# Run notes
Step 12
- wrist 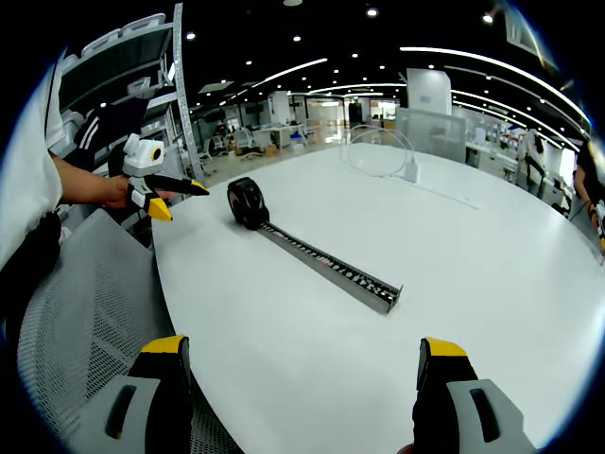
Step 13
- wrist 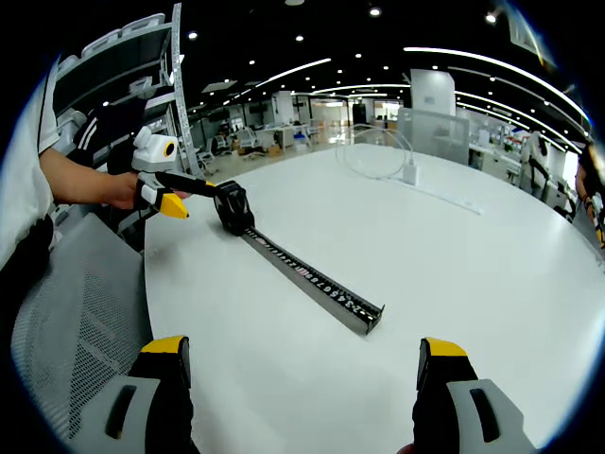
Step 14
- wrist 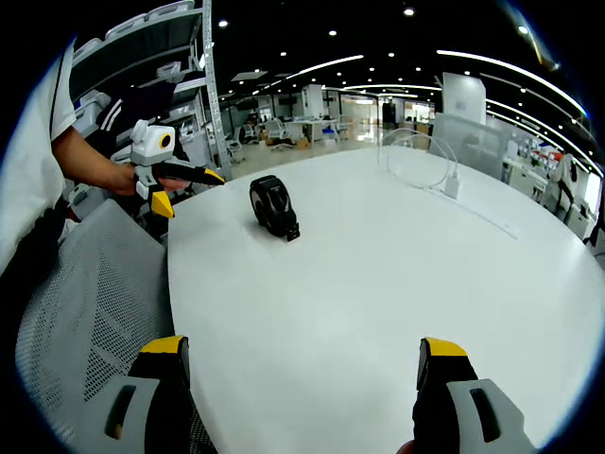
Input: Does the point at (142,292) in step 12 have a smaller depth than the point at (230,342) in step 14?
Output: No.
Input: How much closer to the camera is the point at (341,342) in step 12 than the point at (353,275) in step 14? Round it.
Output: 7 centimetres.
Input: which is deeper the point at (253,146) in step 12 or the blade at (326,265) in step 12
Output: The point at (253,146) in step 12.
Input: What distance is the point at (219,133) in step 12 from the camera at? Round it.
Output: Approximately 491 centimetres.
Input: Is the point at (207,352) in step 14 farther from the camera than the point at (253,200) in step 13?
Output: No.
